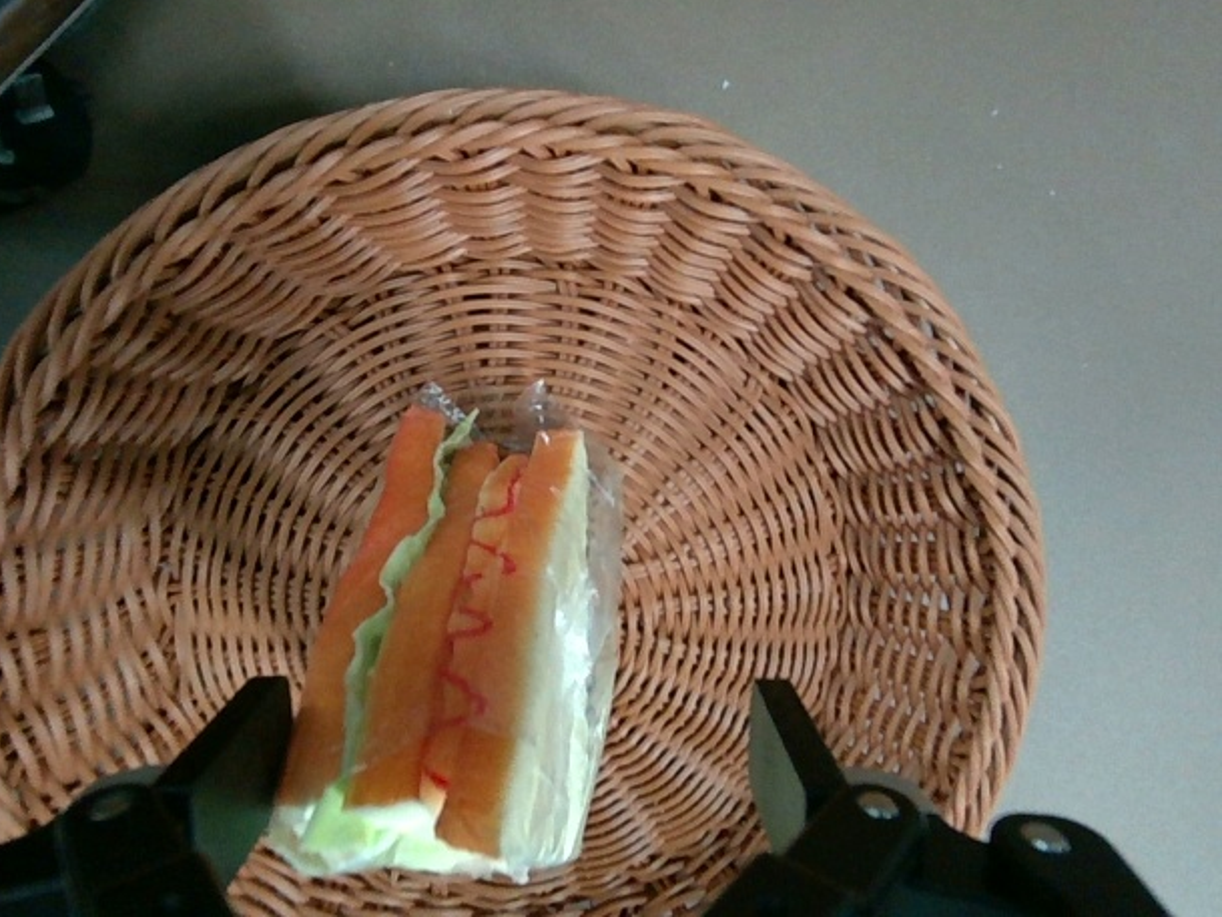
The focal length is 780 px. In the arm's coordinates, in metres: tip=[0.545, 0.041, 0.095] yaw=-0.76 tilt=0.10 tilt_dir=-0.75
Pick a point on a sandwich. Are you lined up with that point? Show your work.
Sandwich: pixel (462, 647)
Going straight down, the gripper lands at: (527, 695)
Offset right in the picture ≈ -0.013 m
Offset up in the picture ≈ 0.017 m
Picture right, in the arm's axes = (cos(yaw), sin(yaw)) = (cos(-0.76), sin(-0.76)) = (0.725, -0.689)
Picture up, in the arm's axes = (-sin(yaw), cos(yaw)) = (0.689, 0.725)
Move = offset right · picture right + offset up · picture up = -0.013 · (0.725, -0.689) + 0.017 · (0.689, 0.725) = (0.002, 0.021) m
Target = tip + move = (0.545, 0.041) + (0.002, 0.021) = (0.547, 0.062) m
Distance to move = √(0.002² + 0.021²) = 0.021 m
Lined up (within 0.02 m)? 0.021 ≥ 0.02, so no
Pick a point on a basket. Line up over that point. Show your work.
Basket: pixel (781, 356)
Going straight down, the gripper lands at: (527, 695)
Offset right in the picture ≈ 0.080 m
Offset up in the picture ≈ 0.067 m
Picture right, in the arm's axes = (cos(yaw), sin(yaw)) = (cos(-0.76), sin(-0.76)) = (0.725, -0.689)
Picture up, in the arm's axes = (-sin(yaw), cos(yaw)) = (0.689, 0.725)
Move = offset right · picture right + offset up · picture up = 0.080 · (0.725, -0.689) + 0.067 · (0.689, 0.725) = (0.104, -0.007) m
Target = tip + move = (0.545, 0.041) + (0.104, -0.007) = (0.649, 0.034) m
Distance to move = √(0.104² + (-0.007)²) = 0.104 m
Lined up to begin with (within 0.02 m)? 0.104 ≥ 0.02, so no
